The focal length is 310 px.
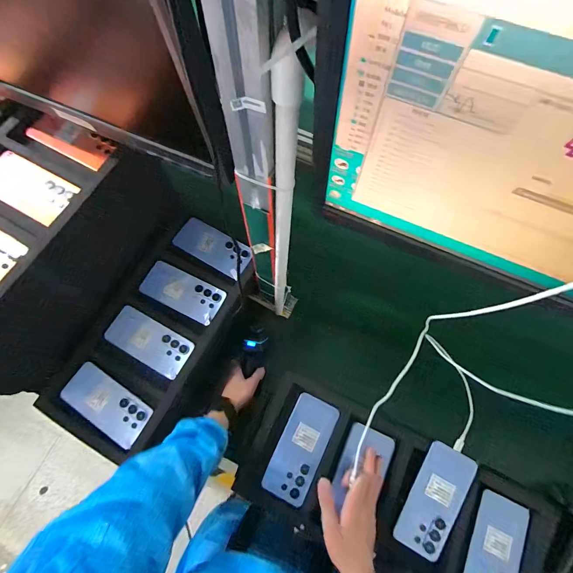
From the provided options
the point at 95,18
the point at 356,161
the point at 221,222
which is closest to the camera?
the point at 356,161

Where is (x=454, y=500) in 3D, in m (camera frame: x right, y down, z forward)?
(0.272, 0.347, 0.507)

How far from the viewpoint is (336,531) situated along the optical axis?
43.7 cm

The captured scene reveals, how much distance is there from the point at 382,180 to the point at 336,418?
434 mm

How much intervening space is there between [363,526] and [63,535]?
0.370 metres

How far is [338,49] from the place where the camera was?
0.576ft

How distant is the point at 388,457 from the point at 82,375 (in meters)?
0.573

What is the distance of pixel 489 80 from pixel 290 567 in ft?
2.015

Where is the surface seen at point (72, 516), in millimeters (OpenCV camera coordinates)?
(-241, 258, 352)

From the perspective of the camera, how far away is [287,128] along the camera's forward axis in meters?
0.279

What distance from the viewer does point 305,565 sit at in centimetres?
47.1

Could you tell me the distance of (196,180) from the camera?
2.174 ft

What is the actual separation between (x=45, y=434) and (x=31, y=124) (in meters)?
1.367

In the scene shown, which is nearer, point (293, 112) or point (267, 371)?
point (293, 112)

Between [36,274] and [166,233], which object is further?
[166,233]

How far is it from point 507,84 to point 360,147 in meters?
0.102

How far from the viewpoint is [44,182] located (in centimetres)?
51.1

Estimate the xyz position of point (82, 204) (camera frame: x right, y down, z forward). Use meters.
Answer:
(-0.325, -0.130, 0.498)

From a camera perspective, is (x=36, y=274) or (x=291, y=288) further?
(x=291, y=288)

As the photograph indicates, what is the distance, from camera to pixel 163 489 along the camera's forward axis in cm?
39.8

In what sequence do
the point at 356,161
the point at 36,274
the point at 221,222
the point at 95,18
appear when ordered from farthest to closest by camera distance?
the point at 221,222, the point at 95,18, the point at 36,274, the point at 356,161

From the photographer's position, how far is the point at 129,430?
550mm

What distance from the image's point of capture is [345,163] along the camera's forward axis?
0.885ft
